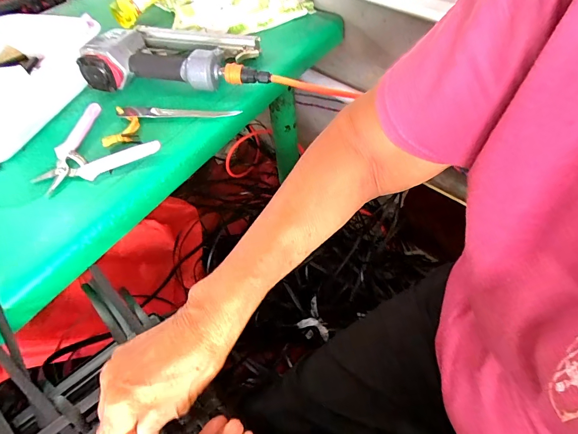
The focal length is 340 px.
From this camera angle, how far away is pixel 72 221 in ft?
1.257

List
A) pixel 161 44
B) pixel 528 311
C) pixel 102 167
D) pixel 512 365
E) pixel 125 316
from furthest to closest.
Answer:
1. pixel 161 44
2. pixel 102 167
3. pixel 125 316
4. pixel 512 365
5. pixel 528 311

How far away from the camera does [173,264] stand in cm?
77.3

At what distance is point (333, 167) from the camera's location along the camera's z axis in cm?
29.5

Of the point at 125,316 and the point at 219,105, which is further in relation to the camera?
the point at 219,105

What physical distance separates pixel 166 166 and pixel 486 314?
1.248 ft

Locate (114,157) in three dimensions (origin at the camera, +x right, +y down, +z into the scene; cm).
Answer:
(-21.4, -7.4, 41.6)

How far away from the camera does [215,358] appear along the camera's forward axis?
0.244 m

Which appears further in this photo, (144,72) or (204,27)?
(204,27)

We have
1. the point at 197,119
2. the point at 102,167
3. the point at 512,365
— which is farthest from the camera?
the point at 197,119

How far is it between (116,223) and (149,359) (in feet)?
0.685

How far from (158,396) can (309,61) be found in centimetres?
55.4

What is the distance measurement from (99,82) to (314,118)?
0.499 meters

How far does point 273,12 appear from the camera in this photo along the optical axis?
0.604 meters

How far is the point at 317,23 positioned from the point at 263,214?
46.8cm

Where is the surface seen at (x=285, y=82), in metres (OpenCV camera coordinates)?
(-0.006, -0.191, 0.478)

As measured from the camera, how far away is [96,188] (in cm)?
40.5

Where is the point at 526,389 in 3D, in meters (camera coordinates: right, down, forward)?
(0.174, 0.127, 0.248)

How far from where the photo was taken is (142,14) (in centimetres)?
62.8

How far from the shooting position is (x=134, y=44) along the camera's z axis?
0.513 metres

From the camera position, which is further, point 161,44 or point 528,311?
point 161,44

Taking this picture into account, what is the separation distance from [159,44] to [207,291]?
1.544 ft

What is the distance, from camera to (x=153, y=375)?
230 millimetres
